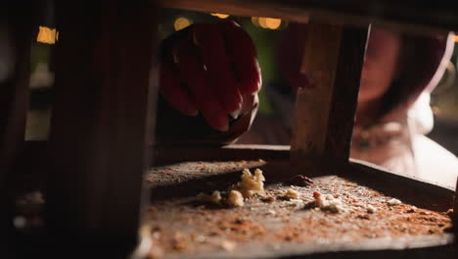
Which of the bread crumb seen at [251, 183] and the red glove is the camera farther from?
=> red glove
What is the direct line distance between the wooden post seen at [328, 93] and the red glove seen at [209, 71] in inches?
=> 5.0
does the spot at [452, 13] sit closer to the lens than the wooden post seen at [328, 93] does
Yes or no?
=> yes
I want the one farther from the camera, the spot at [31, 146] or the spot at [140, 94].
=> spot at [31, 146]
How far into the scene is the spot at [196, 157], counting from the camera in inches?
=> 27.2
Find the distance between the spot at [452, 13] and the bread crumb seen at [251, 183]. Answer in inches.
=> 9.0
